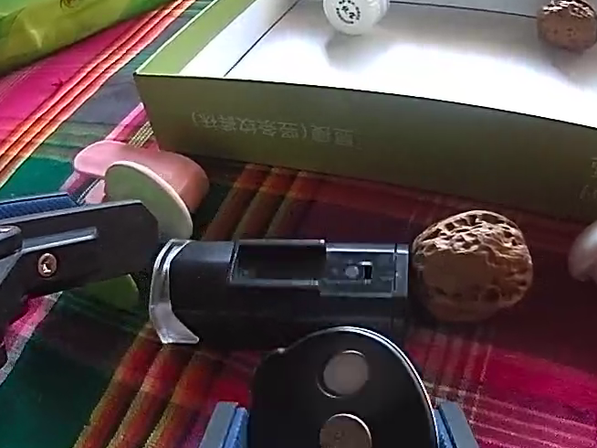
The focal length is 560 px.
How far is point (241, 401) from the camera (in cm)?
13.8
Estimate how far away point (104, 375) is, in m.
0.147
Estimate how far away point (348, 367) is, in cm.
11.4
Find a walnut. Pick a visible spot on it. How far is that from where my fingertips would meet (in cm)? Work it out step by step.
Where the fingertips would meet: at (337, 431), depth ≈ 12.9 cm
Walnut: at (470, 260), depth ≈ 12.8 cm
Ahead = object depth − fingertip depth = 12.8 − 12.9 = -0.1 cm
Right of the fingertips ≈ 3.1 cm
Down from the fingertips ≈ -4.0 cm
Straight-line distance = √(ahead² + right² + down²) = √((-0.1)² + 3.1² + (-4.0)²) = 5.1 cm
